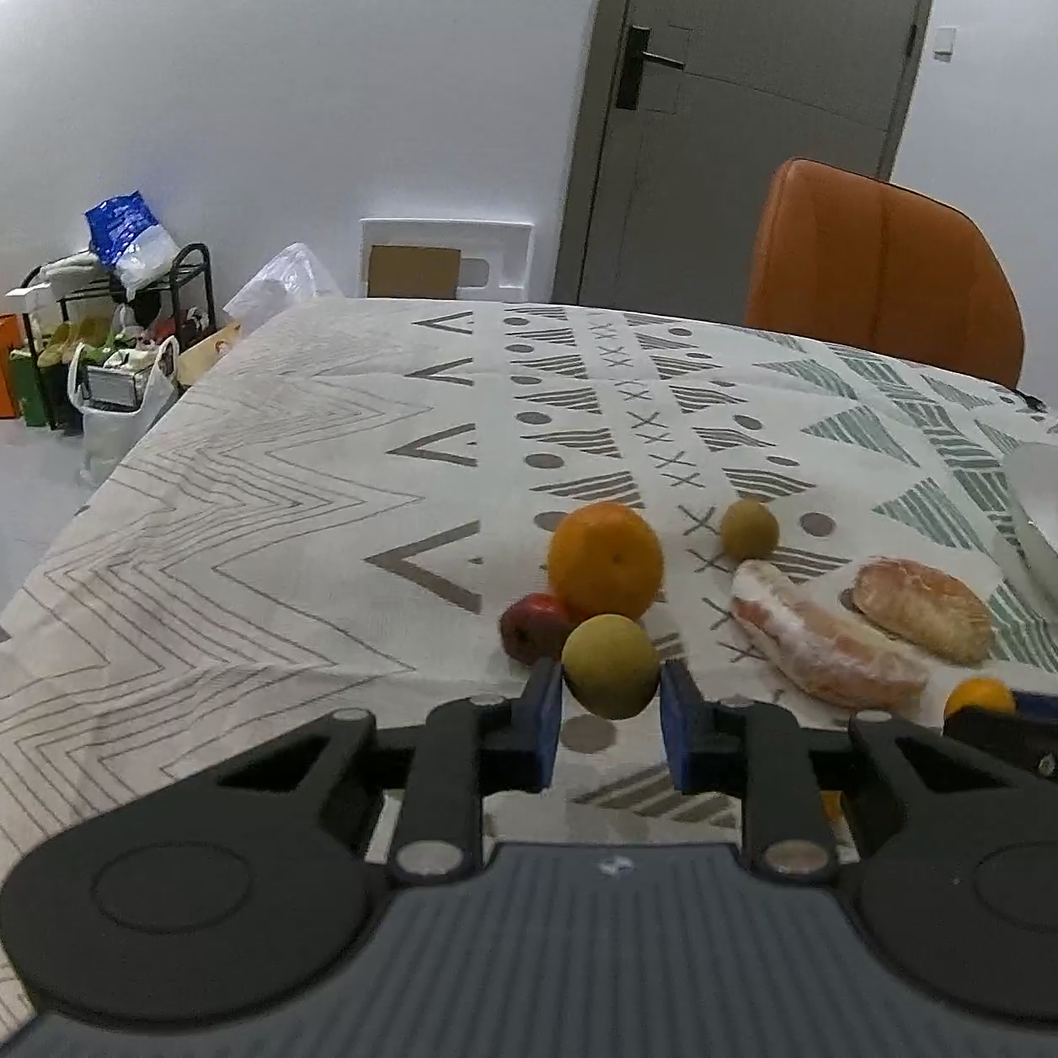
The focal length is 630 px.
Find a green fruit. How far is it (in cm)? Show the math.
Pixel: (608, 653)
Edge pixels: (587, 620), (635, 715)
Apparent span = √((635 - 587)² + (715 - 620)²) = 106 px
True span ≈ 2.4 cm
Depth = focal length · true span / apparent span = 630 · 2.4 / 106 = 14.3 cm
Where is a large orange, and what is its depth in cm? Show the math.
Pixel: (603, 565)
Edge pixels: (547, 561), (663, 561)
Apparent span = 663 - 547 = 116 px
True span ≈ 4.0 cm
Depth = focal length · true span / apparent span = 630 · 4.0 / 116 = 21.7 cm
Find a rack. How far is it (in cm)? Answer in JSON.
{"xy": [191, 264], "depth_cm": 132.9}
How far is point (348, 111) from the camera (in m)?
1.229
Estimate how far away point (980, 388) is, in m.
0.524
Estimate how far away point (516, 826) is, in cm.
15.8
